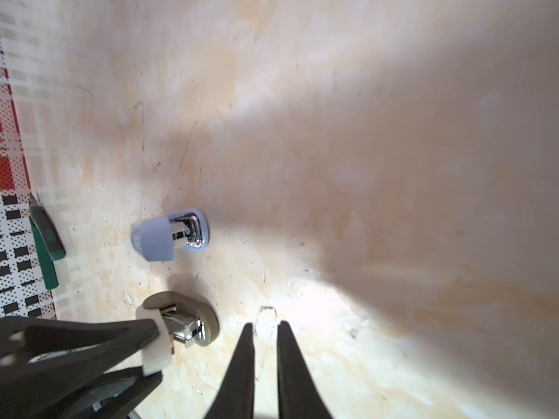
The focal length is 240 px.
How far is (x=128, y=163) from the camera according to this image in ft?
0.679

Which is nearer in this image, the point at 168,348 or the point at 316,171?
the point at 316,171

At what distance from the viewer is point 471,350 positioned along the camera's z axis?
8.9 centimetres

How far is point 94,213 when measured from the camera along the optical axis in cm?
27.5

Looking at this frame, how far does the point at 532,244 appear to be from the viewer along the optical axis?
0.248ft

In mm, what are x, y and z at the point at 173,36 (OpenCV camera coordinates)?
(-69, -106, 146)

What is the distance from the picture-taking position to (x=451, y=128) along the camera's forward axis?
0.081m

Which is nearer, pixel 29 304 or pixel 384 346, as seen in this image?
pixel 384 346

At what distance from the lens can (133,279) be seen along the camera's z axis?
9.45 inches

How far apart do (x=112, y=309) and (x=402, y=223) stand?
35.0cm

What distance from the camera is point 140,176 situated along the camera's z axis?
0.651 ft

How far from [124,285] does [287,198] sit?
0.241 meters

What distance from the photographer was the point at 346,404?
0.397 feet

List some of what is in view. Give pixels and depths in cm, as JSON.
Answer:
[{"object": "grey-beige stapler", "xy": [210, 326], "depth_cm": 16.5}, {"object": "light-blue stapler", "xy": [170, 234], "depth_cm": 13.5}]

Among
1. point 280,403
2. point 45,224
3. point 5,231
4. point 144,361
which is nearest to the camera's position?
point 280,403

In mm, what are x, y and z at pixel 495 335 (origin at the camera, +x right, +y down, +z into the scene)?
(72, 39, 84)

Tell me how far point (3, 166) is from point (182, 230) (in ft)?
2.080

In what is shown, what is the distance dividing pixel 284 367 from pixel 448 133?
87mm
